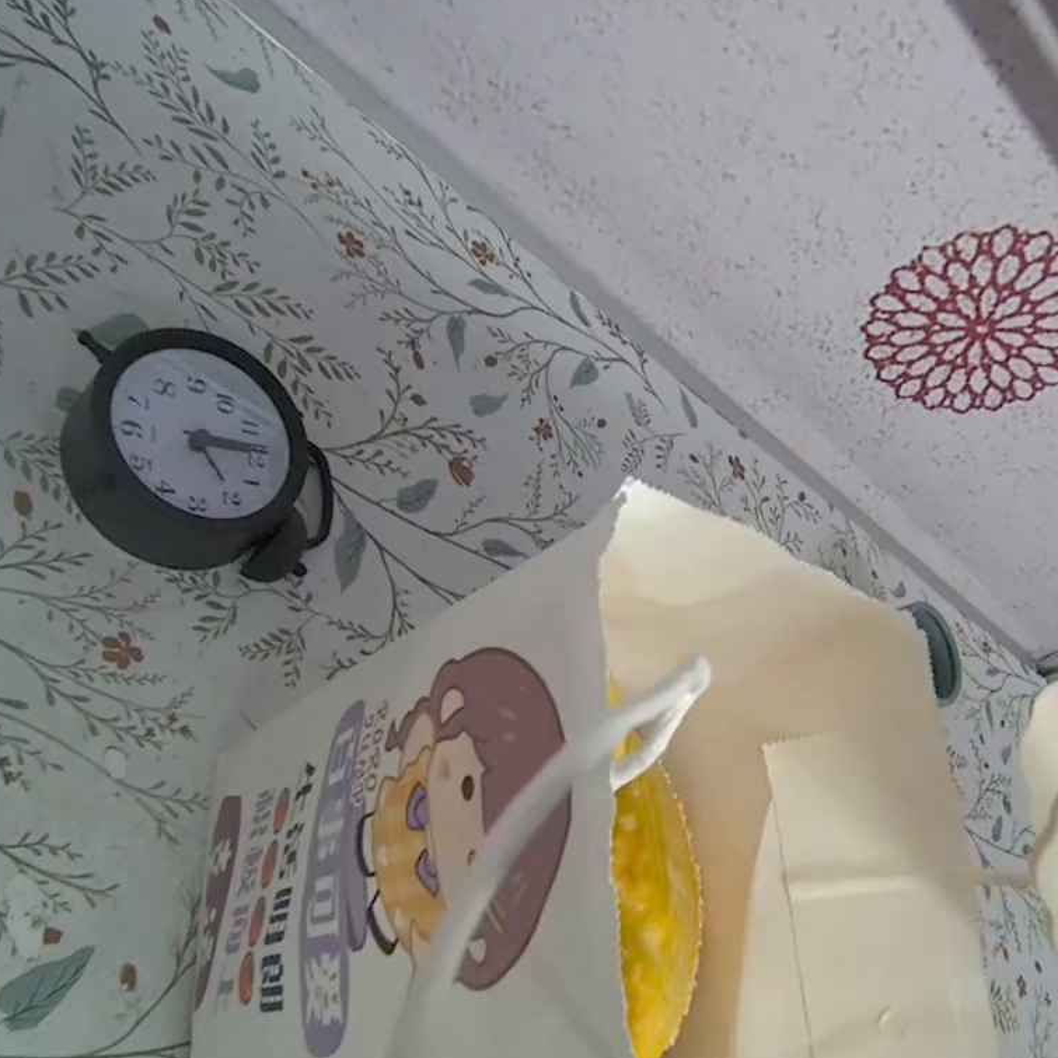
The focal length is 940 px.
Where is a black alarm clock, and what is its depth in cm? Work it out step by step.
Location: (188, 458)
Edges: (183, 569), (215, 337)
Apparent span = √((215 − 183)² + (569 − 337)²) = 234 px
Physical span ≈ 9.4 cm
Distance from the camera = focal length × physical span / apparent span = 940 × 9.4 / 234 = 37.8 cm
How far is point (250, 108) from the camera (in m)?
0.492
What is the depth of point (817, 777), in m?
0.278
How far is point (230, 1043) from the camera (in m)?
0.297
